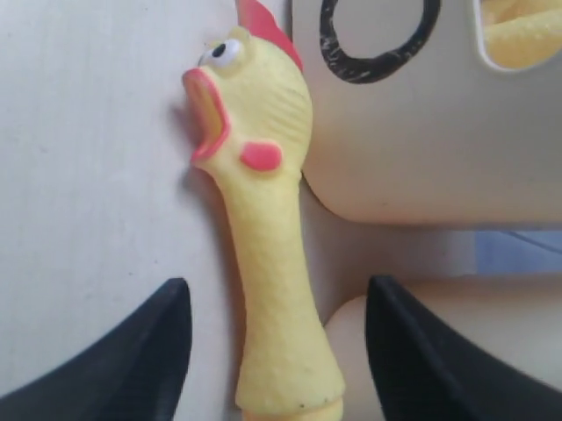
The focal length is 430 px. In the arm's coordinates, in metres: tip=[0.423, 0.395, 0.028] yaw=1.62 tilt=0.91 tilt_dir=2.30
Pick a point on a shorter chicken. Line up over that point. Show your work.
Shorter chicken: at (250, 132)
Where the gripper would land: (172, 294)
Error right in the picture ≈ 0.016 m
Error up in the picture ≈ 0.060 m
Picture right, in the arm's axes = (cos(yaw), sin(yaw)) = (cos(1.62), sin(1.62)) = (-0.049, 0.999)
Picture up, in the arm's axes = (-sin(yaw), cos(yaw)) = (-0.999, -0.049)
Move = error right × picture right + error up × picture up = 0.016 × (-0.049, 0.999) + 0.060 × (-0.999, -0.049) = (-0.061, 0.013) m
Target = tip + move = (0.423, 0.395) + (-0.061, 0.013) = (0.362, 0.408) m
Distance to move = √((-0.061)² + 0.013²) = 0.062 m
Lined up to begin with (within 0.02 m)? 0.062 ≥ 0.02, so no
